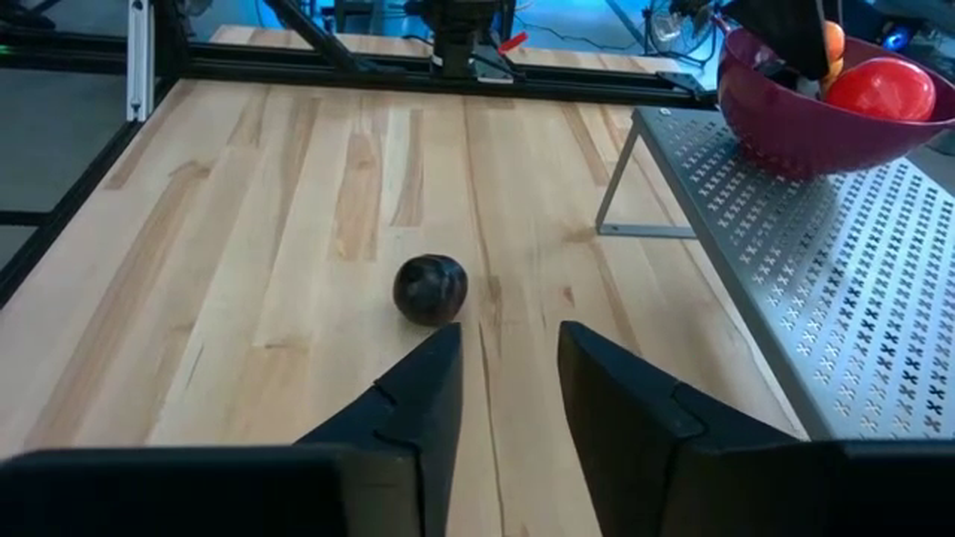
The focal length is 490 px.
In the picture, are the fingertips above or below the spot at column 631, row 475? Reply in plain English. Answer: The fingertips appear above the spot at column 631, row 475 in the picture.
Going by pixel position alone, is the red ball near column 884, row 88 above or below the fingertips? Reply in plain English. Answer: The red ball near column 884, row 88 appears above the fingertips in the frame.
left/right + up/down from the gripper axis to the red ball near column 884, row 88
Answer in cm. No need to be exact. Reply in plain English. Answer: In gripper coordinates, pointing the fingers straight at the red ball near column 884, row 88 calls for a shift of 24cm to the right and 6cm up.
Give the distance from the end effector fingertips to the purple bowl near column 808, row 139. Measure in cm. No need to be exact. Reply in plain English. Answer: The purple bowl is 30cm away.
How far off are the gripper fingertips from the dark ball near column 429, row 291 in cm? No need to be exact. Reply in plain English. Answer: Around 26cm to the dark ball near column 429, row 291.
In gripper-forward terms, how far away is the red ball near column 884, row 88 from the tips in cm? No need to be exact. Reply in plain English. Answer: Around 21cm to go.
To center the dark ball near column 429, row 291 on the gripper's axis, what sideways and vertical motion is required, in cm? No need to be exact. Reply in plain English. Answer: To center the dark ball near column 429, row 291 on the tool axis, the gripper moves 4cm to the left and 9cm down.
